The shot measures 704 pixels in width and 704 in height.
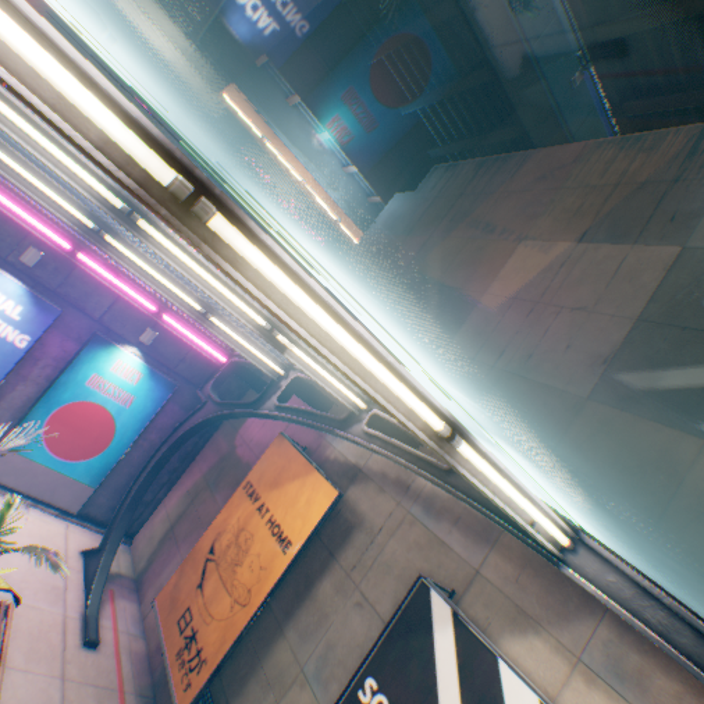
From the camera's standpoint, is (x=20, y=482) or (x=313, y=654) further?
(x=20, y=482)

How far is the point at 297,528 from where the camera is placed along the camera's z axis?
26.3 feet

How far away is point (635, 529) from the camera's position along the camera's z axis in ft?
19.0

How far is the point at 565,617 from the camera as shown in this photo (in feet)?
18.8

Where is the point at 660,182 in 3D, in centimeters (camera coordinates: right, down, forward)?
(565, -314, 848)

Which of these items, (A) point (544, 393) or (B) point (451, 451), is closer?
(B) point (451, 451)

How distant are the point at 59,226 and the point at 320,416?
774 centimetres

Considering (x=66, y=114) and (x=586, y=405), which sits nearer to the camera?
(x=66, y=114)

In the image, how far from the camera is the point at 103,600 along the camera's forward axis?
1021 cm

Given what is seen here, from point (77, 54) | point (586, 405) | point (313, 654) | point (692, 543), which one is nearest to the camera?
point (77, 54)

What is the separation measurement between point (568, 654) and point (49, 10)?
3561 centimetres

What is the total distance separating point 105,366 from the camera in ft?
37.1

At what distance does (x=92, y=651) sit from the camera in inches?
346

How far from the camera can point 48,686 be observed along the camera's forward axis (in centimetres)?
752

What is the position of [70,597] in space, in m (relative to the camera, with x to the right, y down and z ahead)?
(-6.13, 5.30, 9.54)

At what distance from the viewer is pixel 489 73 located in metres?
10.7

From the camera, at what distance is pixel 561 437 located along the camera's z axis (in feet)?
22.8

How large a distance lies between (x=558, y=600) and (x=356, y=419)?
3593mm

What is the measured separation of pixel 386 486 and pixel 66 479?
28.9 ft

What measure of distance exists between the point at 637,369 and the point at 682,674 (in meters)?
3.65

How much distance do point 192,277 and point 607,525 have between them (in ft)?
20.0

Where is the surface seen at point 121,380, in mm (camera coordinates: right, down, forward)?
(-6214, 748, 11603)

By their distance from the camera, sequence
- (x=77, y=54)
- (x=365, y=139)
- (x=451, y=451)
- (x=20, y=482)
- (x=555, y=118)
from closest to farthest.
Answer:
1. (x=77, y=54)
2. (x=451, y=451)
3. (x=20, y=482)
4. (x=555, y=118)
5. (x=365, y=139)
